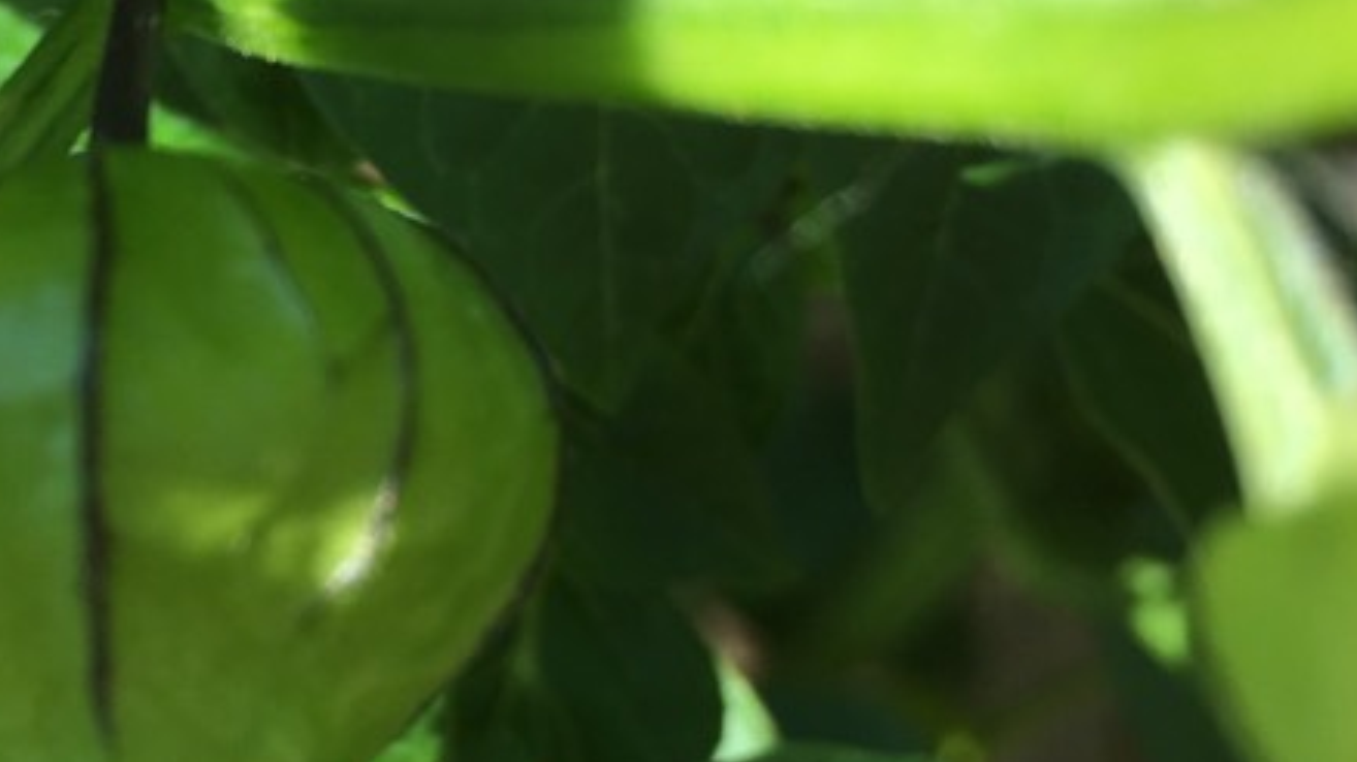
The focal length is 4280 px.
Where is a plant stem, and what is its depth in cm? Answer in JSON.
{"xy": [1256, 311], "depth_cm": 16.1}
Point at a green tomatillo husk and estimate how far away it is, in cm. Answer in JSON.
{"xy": [119, 540], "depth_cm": 18.5}
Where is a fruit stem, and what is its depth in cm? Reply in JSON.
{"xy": [134, 23], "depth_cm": 20.0}
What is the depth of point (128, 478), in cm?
18.5
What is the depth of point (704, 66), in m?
0.167
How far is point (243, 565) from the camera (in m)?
0.187
